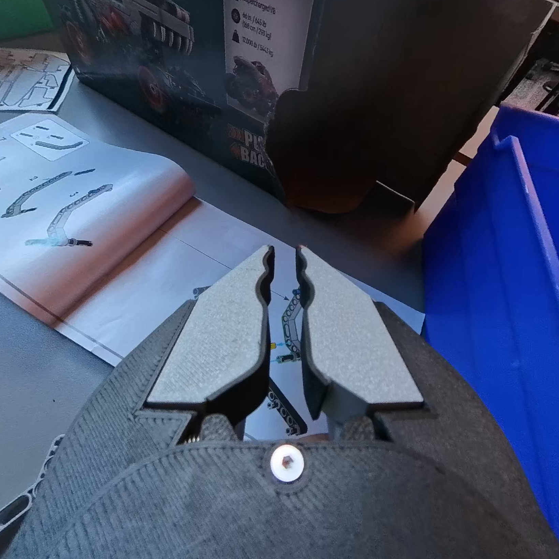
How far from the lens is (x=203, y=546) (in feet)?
0.137

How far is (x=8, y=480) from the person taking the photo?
128mm

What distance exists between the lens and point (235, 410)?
70 mm

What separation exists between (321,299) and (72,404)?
0.464 feet

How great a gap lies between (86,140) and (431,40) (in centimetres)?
27.0

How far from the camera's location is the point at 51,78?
0.926 ft

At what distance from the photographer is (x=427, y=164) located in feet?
0.726

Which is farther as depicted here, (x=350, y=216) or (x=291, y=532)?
(x=350, y=216)

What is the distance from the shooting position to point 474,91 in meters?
0.169

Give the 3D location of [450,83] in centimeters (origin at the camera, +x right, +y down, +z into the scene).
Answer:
(11.0, -12.6, 17.1)

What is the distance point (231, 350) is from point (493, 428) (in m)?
0.064

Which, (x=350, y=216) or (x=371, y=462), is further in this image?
(x=350, y=216)

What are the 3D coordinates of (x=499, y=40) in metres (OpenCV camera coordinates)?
(0.123, -0.133, 0.147)

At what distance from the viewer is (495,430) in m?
0.059

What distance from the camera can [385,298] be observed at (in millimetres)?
196

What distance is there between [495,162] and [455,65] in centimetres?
6.9

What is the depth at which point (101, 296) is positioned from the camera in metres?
0.172

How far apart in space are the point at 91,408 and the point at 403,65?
0.222 metres

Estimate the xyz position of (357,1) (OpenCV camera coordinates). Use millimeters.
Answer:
(37, -130, 125)

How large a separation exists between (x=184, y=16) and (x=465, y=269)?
8.90 inches
